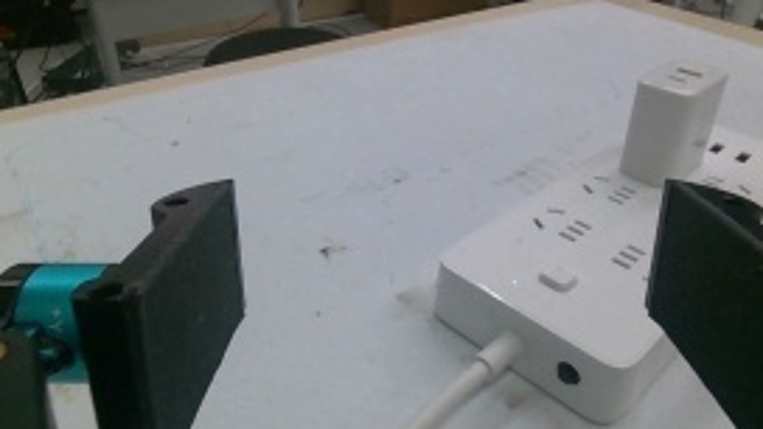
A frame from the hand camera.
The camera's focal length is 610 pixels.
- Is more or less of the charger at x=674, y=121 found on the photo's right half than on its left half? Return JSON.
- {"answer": "more"}
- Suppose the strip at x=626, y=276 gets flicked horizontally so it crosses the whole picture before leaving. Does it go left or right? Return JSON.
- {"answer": "left"}
